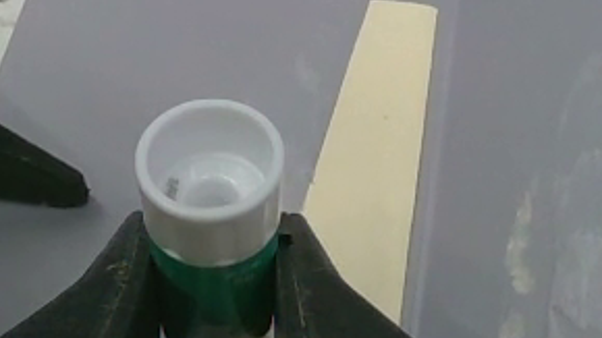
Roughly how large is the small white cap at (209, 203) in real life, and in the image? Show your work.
True span ≈ 2.2 cm
Edges: (209, 100), (209, 264)
Span in the image = 264 - 100 = 164 px
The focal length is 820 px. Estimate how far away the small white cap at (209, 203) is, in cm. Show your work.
Depth = focal length × true span / span in the image = 820 × 2.2 / 164 = 11.0 cm
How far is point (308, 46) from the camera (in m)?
0.20
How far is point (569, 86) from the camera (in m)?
0.19
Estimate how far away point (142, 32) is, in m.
0.21
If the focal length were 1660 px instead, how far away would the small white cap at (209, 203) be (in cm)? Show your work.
Depth = focal length × true span / span in the image = 1660 × 2.2 / 164 = 22.3 cm
